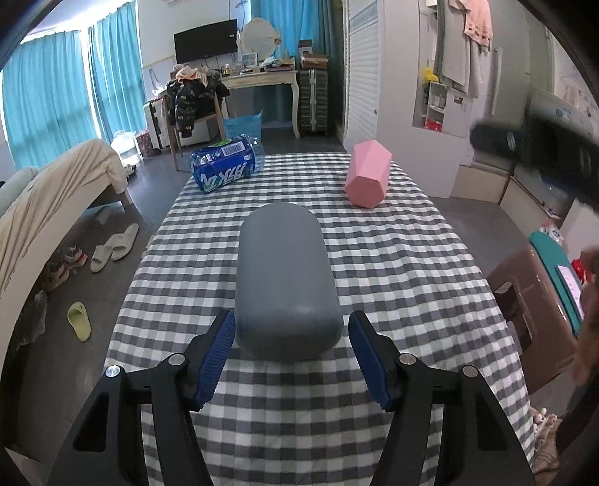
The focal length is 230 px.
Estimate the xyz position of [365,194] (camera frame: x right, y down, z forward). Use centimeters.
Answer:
(9.2, -7.7, 27.2)

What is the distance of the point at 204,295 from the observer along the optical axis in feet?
0.66

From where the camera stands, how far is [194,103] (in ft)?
4.06

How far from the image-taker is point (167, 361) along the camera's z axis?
0.07m

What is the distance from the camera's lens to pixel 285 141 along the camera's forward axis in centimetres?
197.0

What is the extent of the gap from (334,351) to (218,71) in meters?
2.79

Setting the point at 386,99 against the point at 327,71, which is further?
the point at 327,71

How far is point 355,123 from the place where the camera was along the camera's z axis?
1437mm

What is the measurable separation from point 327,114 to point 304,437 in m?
2.36

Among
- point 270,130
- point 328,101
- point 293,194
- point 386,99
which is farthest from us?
point 270,130

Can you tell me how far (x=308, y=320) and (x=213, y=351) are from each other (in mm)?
56

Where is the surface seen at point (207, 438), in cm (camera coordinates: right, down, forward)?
(-5.7, 12.5, 11.3)

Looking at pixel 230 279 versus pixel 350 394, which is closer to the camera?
pixel 350 394

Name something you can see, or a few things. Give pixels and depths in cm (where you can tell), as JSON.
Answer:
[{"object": "pink faceted cup", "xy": [368, 176], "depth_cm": 25.5}, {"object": "blue label", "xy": [227, 163], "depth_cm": 30.9}, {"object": "brown plastic stool", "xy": [535, 307]}]

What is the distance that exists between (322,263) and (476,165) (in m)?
1.66

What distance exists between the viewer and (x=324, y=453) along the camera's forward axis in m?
0.11

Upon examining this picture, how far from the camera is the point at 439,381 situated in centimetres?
6.1

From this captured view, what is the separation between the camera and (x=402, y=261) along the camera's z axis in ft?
0.71
